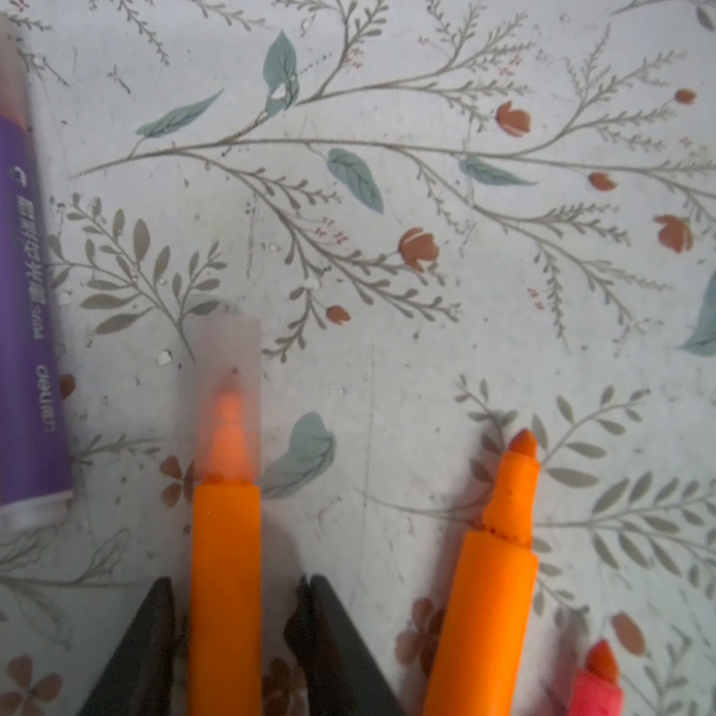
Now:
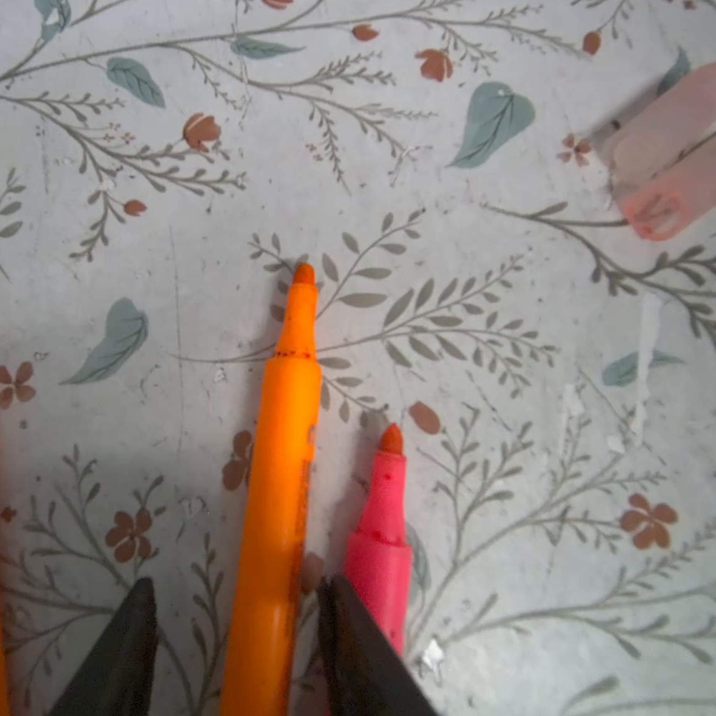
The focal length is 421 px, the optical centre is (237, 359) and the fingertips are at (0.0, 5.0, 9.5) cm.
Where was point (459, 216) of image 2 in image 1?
[686, 407]
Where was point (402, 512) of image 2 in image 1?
out of view
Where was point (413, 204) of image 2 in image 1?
[637, 382]
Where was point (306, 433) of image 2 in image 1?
[518, 637]
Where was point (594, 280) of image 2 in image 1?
out of view
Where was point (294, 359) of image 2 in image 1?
[514, 546]
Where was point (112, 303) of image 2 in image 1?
[300, 415]
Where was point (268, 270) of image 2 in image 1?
[472, 419]
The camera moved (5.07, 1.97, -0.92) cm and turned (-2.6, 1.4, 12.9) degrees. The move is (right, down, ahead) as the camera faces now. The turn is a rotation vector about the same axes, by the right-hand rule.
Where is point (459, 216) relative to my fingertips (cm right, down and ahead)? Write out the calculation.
Match in image 1: (686, 407)
Lens distortion: small
Corrected for the turn = (686, 407) rotated by (2.6, -1.4, -12.9) degrees = (662, 289)
Shift in x = 662 - 459 = 203 px
Pixels from centre = 662 - 237 = 425 px
Depth = (focal length * move right - pixels from centre * move ahead) / shift = (421 * 5.07 - 425 * (-0.92)) / 203 = (2134.47 - (-391)) / 203 = 2525.47 / 203 = 12.4 cm
Right of the camera ~ 6.5 cm
Down from the camera ~ -4.0 cm
Offset = (right, down, depth) - fingertips = (6.5, -4.0, 12.4) - (0.0, 5.0, 9.5) = (6.5, -9.0, 2.9) cm
If I closed now, would that point be between the fingertips? no
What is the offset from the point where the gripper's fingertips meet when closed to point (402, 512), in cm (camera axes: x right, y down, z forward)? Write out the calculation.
Match in image 1: out of view, so can't triangulate
Estimated depth ~ 10.2 cm
Right of the camera ~ 4.0 cm
Down from the camera ~ 3.5 cm
Offset = (right, down, depth) - fingertips = (4.0, 3.5, 10.2) - (0.0, 5.0, 9.5) = (4.0, -1.5, 0.7) cm
If I closed now, would that point be between the fingertips? maybe
